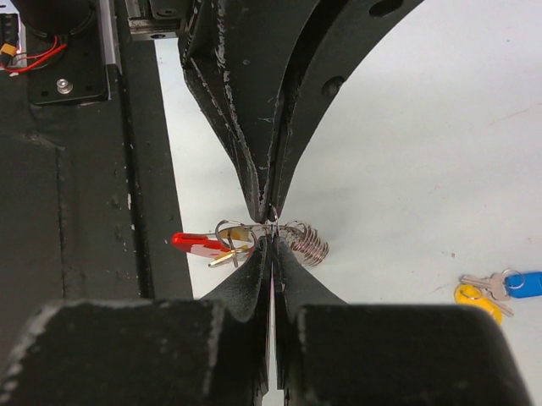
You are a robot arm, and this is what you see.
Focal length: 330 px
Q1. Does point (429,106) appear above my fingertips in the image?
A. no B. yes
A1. B

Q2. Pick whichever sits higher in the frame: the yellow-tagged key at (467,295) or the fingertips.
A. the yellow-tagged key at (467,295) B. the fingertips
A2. B

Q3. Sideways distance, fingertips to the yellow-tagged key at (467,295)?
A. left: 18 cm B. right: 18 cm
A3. B

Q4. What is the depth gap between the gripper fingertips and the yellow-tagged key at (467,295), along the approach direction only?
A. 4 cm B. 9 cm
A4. A

